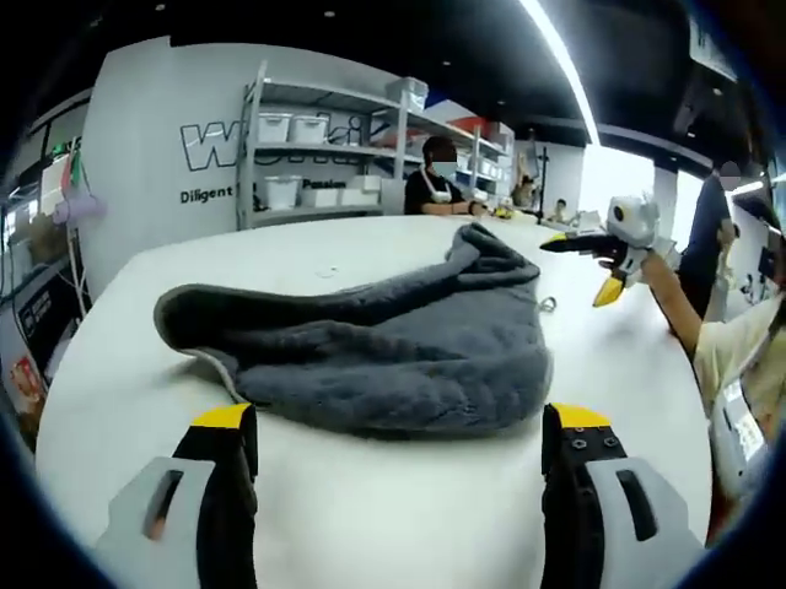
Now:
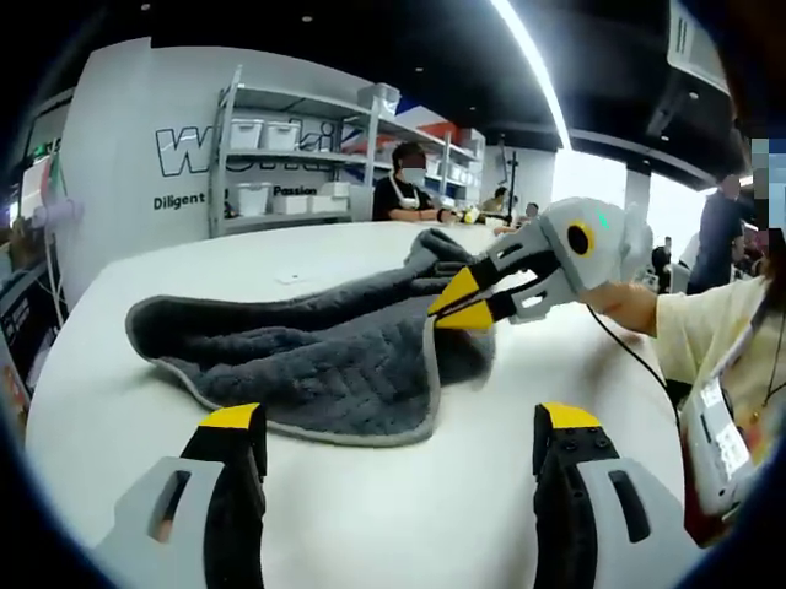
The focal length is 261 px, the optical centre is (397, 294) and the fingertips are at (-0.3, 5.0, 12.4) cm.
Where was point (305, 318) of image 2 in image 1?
[353, 312]
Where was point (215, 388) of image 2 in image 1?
[256, 383]
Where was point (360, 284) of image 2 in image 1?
[409, 279]
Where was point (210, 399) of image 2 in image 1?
[246, 395]
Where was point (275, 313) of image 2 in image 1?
[321, 307]
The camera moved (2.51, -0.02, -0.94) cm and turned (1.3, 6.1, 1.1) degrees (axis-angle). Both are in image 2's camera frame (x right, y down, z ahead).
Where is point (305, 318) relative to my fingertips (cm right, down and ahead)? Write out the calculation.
In image 1: (353, 312)
Lens distortion: too large to triangulate
Depth: about 24.8 cm
Right of the camera: about -9.2 cm
Down from the camera: about 2.4 cm
From the fingertips = (right, down, depth) - fingertips = (-9.2, 2.4, 24.8) - (-0.3, 5.0, 12.4) = (-8.9, -2.6, 12.4) cm
Between the fingers? no
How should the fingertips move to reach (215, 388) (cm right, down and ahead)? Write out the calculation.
In image 1: (256, 383)
Lens distortion: too large to triangulate
Depth: about 14.8 cm
Right of the camera: about -13.4 cm
Down from the camera: about 6.9 cm
From the fingertips = (right, down, depth) - fingertips = (-13.4, 6.9, 14.8) - (-0.3, 5.0, 12.4) = (-13.1, 1.9, 2.4) cm
Between the fingers? no
